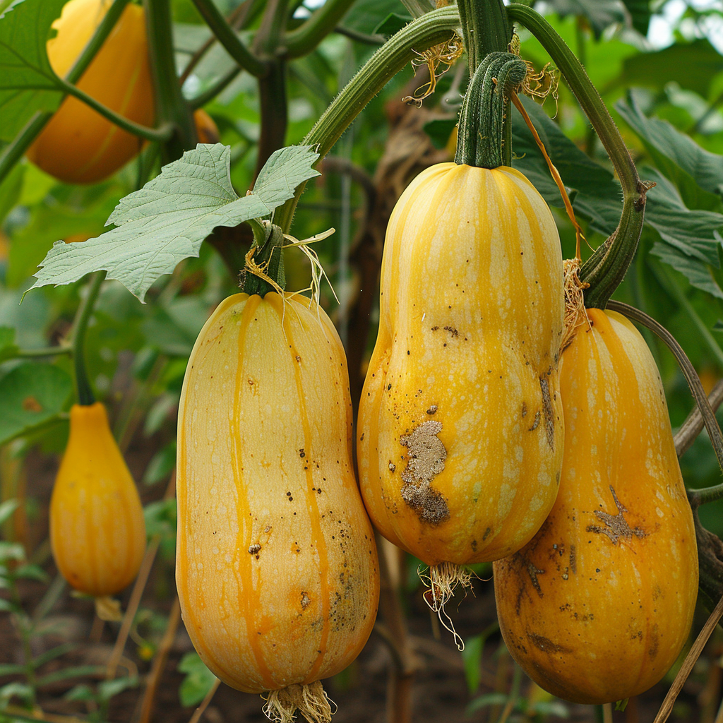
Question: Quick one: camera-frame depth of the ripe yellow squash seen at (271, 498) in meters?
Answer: 0.593 m

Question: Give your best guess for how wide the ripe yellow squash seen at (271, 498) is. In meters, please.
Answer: 0.105 m

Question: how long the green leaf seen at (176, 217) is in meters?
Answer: 0.167 m

